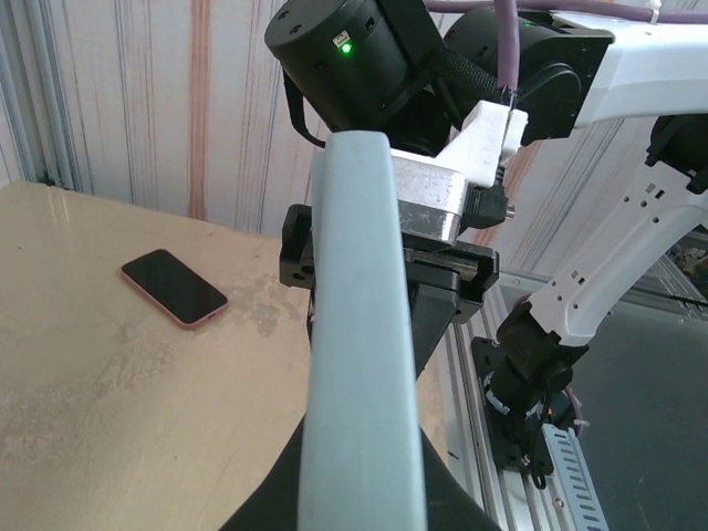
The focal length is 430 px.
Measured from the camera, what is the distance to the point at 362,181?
0.083m

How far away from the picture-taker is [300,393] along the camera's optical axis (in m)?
0.510

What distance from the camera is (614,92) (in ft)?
0.841

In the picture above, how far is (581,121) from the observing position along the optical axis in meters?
0.256

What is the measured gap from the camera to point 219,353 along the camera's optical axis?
527 millimetres

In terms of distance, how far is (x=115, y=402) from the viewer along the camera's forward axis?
44.9 cm

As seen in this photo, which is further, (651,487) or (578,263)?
(651,487)

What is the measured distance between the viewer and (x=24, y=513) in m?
0.358

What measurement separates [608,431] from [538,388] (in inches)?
6.15

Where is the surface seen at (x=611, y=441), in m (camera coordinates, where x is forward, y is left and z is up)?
(0.555, -0.340, -0.233)

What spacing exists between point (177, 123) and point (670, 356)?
0.914 metres

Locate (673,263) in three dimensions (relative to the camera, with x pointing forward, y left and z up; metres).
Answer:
(1.008, -0.764, -0.003)

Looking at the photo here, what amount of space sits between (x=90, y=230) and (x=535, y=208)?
0.725 meters

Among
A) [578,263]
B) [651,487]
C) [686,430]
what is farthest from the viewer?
[686,430]

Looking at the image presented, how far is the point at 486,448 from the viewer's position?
50.8cm

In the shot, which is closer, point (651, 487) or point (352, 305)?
point (352, 305)

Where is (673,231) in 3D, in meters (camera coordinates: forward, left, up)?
(0.372, -0.282, 0.027)

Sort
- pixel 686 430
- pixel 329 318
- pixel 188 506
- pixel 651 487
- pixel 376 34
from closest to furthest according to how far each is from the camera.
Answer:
pixel 329 318, pixel 376 34, pixel 188 506, pixel 651 487, pixel 686 430

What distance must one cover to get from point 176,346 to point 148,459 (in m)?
0.140

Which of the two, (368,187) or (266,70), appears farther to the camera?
(266,70)

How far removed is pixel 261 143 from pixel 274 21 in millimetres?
519

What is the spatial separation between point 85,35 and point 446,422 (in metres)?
0.740

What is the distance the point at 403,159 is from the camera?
133 millimetres
